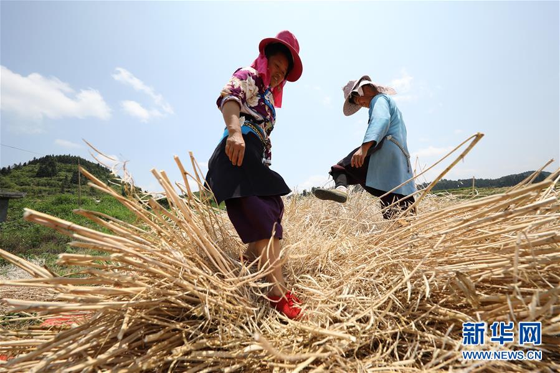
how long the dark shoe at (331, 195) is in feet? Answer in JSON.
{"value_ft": 0.7}
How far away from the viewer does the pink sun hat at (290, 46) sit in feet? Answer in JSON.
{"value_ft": 4.6}
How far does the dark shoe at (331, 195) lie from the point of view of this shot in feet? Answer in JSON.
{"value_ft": 6.0}
